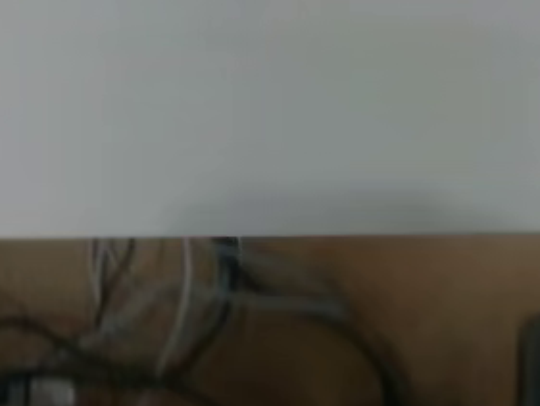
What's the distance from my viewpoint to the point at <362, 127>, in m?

~0.453m

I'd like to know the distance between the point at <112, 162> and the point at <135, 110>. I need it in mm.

~22mm

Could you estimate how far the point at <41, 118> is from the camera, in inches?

~18.6in

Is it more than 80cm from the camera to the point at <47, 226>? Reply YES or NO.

NO

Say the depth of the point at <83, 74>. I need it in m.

~0.470m

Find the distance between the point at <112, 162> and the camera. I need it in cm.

~46.9cm

